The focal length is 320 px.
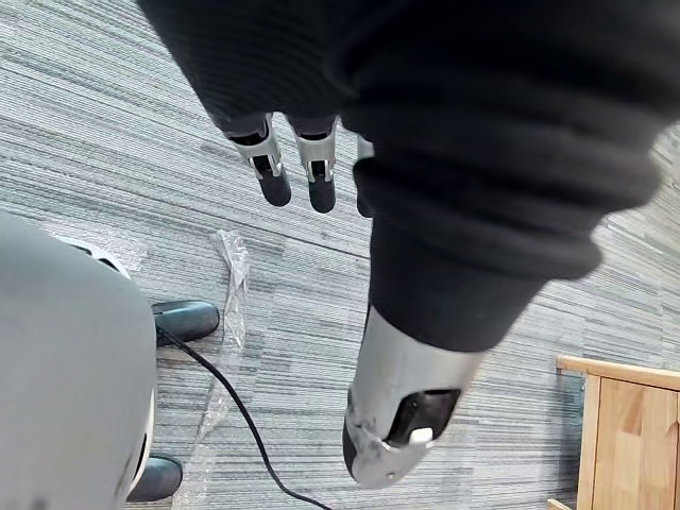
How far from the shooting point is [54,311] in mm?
137

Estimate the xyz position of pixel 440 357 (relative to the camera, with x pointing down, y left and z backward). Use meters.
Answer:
(0.018, -0.018, -0.063)

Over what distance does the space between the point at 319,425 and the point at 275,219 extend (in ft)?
1.368

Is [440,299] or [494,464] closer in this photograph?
[440,299]

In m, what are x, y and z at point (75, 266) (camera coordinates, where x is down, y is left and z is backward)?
(0.000, 0.137, -0.162)

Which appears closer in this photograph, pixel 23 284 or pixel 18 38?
pixel 23 284

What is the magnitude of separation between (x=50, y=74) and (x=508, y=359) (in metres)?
1.122

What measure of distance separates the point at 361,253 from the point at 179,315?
1.221 ft

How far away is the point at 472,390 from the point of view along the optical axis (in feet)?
2.679

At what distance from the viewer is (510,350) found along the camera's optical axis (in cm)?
88.1

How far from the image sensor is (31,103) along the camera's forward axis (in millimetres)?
469

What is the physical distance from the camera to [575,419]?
3.221ft

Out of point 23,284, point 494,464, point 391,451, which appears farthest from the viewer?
point 494,464

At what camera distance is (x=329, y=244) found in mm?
671

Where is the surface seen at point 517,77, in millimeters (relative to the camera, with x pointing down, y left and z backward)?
(-24, -22, -41)

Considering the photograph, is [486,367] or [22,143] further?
[486,367]

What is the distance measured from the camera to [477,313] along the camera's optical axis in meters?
0.057

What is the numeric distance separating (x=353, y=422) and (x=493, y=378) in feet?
2.926

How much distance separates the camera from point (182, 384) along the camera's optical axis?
53.8 centimetres

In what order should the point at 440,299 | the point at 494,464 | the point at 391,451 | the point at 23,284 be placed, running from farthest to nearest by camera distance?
1. the point at 494,464
2. the point at 23,284
3. the point at 391,451
4. the point at 440,299

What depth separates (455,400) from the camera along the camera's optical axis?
2.96 inches

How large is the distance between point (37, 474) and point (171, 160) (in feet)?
1.765

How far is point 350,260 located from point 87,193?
462 mm
